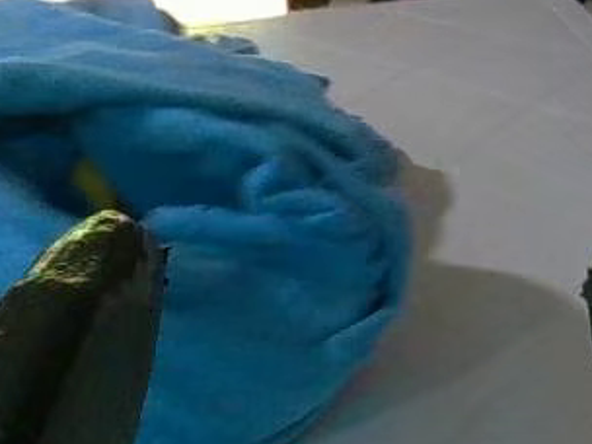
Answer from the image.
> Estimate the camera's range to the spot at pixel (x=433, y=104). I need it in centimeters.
52.6 cm
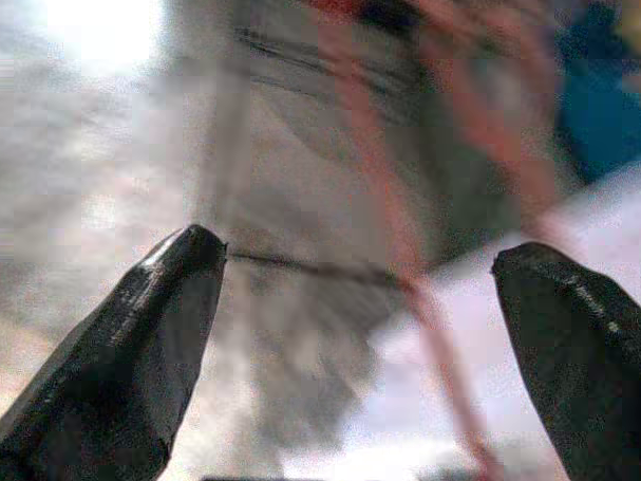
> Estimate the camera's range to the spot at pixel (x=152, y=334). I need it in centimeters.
6.5 cm
